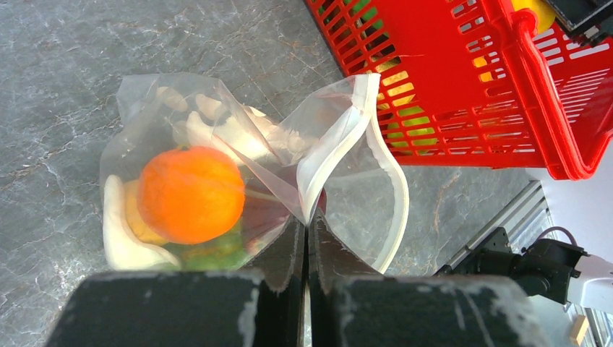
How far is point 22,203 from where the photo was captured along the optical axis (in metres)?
0.259

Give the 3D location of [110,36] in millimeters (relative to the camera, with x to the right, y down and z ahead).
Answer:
(-196, -135, 303)

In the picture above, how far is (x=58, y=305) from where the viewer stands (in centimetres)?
26.5

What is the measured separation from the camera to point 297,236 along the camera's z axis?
10.7cm

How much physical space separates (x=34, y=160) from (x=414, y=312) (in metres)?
0.342

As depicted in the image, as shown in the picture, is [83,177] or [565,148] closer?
[565,148]

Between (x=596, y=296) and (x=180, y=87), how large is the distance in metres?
0.584

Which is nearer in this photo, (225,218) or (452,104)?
(225,218)

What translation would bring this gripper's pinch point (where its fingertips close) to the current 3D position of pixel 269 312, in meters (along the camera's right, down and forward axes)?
(-0.004, 0.000, -0.107)

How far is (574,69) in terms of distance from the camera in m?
0.451

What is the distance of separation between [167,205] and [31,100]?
175 millimetres

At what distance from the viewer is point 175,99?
32.1 cm

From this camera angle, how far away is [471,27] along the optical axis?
0.895ft

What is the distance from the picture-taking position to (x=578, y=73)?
1.465ft

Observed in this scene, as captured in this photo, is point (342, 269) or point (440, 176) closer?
point (342, 269)

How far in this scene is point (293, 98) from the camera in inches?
15.89

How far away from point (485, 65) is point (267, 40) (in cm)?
24.9

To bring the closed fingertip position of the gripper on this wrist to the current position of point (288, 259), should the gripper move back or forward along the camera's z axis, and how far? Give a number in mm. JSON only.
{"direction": "back", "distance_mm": 62}

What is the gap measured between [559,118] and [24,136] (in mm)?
446

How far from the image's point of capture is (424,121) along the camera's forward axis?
1.256ft

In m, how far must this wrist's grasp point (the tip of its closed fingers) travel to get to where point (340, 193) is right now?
0.280

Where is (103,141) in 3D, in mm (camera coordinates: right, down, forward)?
(-196, -31, 293)

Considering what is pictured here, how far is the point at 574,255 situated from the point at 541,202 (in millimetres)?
310

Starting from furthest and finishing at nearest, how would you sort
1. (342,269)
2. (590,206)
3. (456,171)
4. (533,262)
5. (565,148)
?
(590,206), (456,171), (533,262), (565,148), (342,269)

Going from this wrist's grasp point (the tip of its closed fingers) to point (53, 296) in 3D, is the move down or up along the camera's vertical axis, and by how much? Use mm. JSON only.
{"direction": "down", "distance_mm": 86}

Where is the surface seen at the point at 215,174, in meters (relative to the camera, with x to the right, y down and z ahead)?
(-0.069, 0.000, 0.226)

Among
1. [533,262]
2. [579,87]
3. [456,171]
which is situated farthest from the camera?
[456,171]
